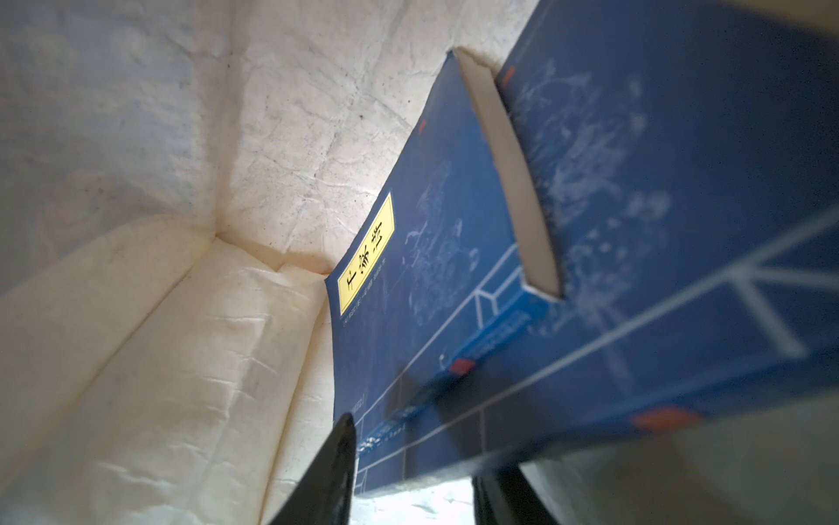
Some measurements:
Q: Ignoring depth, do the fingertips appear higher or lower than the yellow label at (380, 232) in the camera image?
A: lower
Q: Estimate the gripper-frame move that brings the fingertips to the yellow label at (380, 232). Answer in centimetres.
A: 1.8 cm to the left; 3.3 cm up; 7.7 cm forward
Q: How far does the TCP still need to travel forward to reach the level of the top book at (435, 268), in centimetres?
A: 2.6 cm
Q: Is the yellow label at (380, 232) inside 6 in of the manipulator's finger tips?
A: yes
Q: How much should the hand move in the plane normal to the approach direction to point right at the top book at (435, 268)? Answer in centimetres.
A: 0.7 cm to the right; 4.1 cm up
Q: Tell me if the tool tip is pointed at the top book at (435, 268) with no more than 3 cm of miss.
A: no
